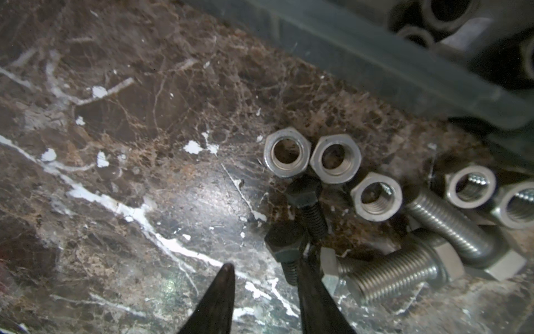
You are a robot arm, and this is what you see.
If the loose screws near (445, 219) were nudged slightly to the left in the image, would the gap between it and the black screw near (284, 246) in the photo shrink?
yes

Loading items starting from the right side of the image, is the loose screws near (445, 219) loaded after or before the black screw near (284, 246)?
before

